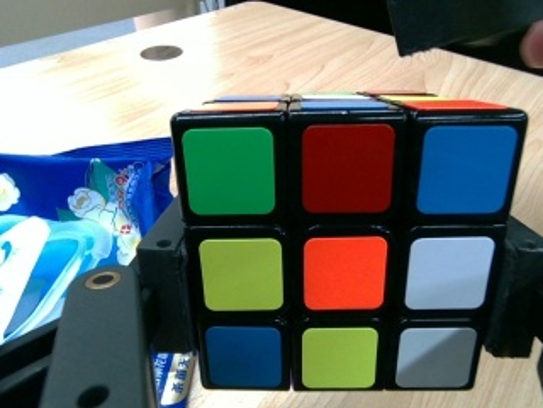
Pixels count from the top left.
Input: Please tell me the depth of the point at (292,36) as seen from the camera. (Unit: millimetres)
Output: 482 millimetres from the camera.
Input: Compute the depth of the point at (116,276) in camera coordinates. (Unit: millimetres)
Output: Estimated at 73 millimetres.
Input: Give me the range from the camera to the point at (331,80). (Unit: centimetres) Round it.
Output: I'd estimate 39 centimetres.
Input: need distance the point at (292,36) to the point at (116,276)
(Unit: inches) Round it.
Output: They're about 19 inches apart.
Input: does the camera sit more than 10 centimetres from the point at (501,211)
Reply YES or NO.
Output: NO
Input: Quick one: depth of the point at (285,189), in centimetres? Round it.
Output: I'd say 7 centimetres.
